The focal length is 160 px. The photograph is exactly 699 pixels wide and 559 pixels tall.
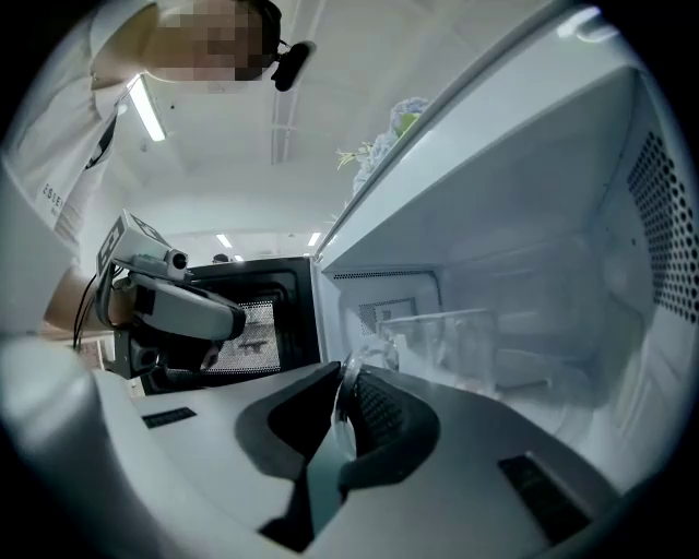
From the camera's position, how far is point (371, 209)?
105mm

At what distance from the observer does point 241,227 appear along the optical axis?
2.359 metres

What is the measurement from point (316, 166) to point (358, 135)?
3.061 feet

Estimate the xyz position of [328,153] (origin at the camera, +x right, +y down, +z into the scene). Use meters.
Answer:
(-0.351, -2.180, 2.426)

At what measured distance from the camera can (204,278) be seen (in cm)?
20.6

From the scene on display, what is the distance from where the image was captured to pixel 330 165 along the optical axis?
2713 mm

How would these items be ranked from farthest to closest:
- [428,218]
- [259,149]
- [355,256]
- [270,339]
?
[259,149] > [270,339] > [355,256] > [428,218]

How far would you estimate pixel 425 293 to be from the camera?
13.35 inches

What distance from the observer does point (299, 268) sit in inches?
9.52

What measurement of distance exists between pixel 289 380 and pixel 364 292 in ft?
0.709

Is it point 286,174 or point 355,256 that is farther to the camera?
point 286,174

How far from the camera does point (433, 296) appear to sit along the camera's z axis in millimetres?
343

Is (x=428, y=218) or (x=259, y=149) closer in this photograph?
(x=428, y=218)

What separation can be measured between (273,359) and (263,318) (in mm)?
68

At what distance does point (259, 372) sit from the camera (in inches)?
8.76

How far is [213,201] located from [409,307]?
3.105 m

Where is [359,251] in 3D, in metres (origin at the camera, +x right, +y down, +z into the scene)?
(0.011, -0.028, 0.161)

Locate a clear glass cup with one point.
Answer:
(464, 343)
